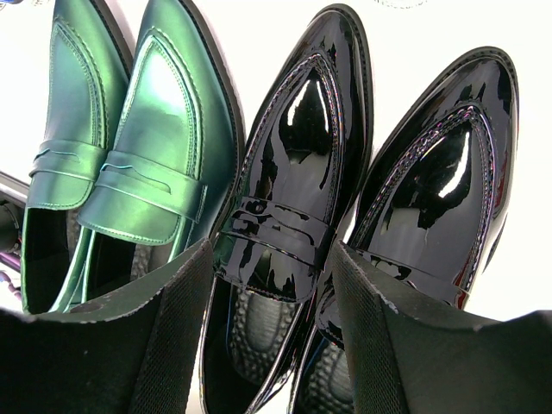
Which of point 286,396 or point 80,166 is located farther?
point 286,396

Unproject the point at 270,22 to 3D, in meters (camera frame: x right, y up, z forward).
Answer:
(-0.005, 0.145, 0.265)

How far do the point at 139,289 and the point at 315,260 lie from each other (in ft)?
0.464

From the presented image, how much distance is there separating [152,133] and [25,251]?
0.169 meters

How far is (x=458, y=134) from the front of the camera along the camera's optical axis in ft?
0.629

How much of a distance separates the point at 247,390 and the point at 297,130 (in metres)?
0.208

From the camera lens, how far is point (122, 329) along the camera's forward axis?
64 mm

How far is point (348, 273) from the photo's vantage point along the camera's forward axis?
11.4 centimetres

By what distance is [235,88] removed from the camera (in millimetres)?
288

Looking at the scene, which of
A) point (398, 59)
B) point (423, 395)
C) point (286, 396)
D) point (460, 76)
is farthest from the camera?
point (286, 396)

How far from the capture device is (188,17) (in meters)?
0.253

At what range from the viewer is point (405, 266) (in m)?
0.201

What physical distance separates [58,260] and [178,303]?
0.925 ft

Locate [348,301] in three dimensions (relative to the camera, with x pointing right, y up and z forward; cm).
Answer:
(2.4, -3.2, 11.6)

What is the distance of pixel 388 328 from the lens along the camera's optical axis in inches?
2.92

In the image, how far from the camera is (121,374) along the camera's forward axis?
0.064 metres

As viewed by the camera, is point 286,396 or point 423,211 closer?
point 423,211
